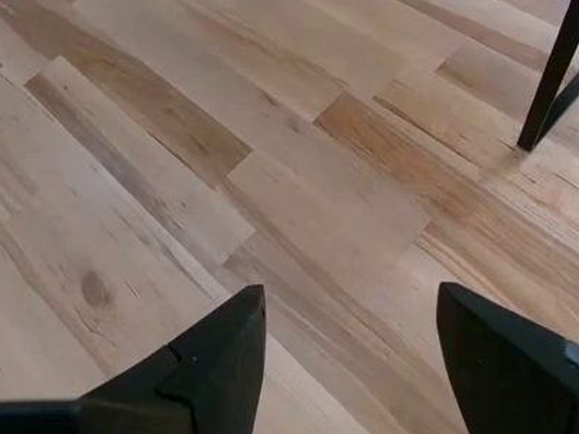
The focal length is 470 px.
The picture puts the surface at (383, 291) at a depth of 29.8 cm.
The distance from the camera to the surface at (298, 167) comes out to 35.1 cm.
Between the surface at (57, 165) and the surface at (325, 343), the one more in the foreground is the surface at (325, 343).
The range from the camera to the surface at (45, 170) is 40.3 cm.
